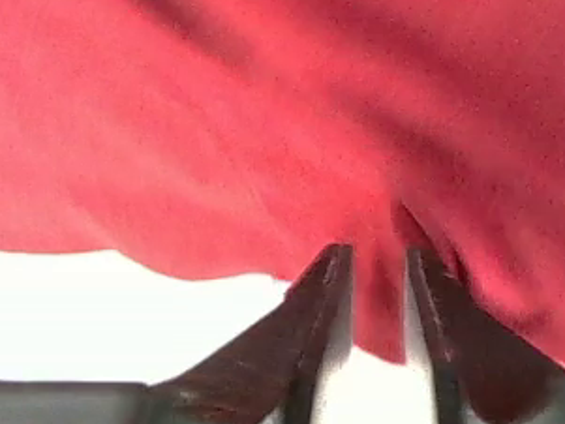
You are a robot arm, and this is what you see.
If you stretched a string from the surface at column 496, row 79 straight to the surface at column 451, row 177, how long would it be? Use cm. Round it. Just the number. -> 2
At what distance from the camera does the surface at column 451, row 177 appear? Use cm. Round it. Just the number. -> 13
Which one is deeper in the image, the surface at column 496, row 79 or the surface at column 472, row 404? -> surface at column 496, row 79
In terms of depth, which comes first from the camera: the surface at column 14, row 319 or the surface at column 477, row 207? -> surface at column 477, row 207
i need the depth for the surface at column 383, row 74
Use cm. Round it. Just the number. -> 12
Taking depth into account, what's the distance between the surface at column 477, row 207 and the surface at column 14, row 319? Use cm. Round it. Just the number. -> 21
